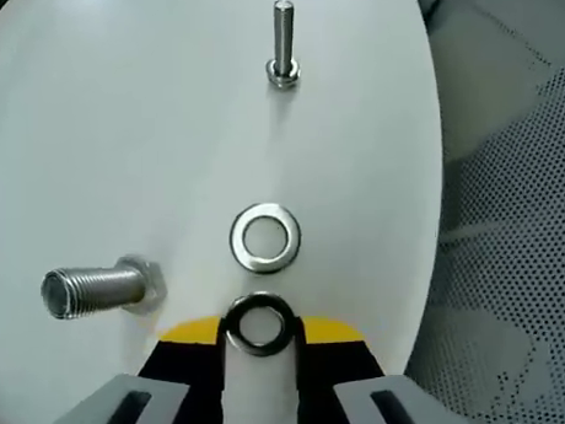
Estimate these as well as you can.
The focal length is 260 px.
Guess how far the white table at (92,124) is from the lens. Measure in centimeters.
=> 14.7 cm
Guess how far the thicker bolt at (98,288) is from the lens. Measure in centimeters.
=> 8.1 cm
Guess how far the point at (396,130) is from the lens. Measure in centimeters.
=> 15.0 cm
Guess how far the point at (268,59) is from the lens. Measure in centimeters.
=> 15.7 cm
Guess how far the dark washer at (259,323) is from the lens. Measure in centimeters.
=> 13.0 cm
